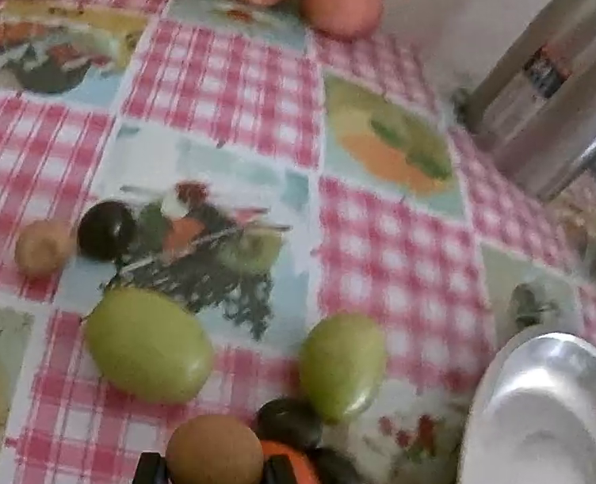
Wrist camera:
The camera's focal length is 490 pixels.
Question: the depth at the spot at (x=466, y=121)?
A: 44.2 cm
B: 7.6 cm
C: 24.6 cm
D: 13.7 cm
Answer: A

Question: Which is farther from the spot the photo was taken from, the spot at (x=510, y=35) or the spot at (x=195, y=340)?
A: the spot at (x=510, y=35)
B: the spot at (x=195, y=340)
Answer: A

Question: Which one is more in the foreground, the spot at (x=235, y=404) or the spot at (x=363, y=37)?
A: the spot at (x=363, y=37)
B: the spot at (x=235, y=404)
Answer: B

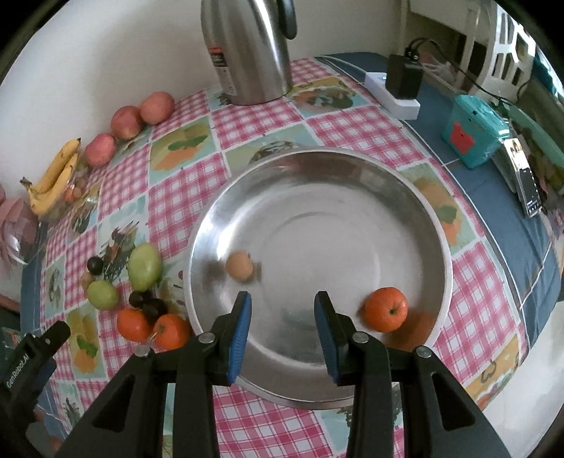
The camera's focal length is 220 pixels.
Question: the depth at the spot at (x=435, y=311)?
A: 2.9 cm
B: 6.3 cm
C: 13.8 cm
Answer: C

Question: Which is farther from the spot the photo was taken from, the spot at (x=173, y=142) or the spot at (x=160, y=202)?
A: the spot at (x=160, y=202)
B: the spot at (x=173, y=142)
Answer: B

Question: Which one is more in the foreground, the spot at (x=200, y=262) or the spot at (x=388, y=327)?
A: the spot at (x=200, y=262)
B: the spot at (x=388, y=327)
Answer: B

